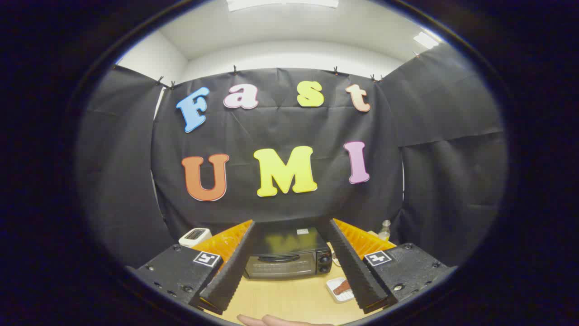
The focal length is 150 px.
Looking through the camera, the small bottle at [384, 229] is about 53.3 centimeters away.
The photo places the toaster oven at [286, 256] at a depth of 39.9 centimeters.
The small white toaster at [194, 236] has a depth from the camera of 52.9 centimeters.
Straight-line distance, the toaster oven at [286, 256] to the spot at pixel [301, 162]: 59.8 centimeters.
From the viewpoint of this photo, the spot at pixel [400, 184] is 88.8 centimeters away.
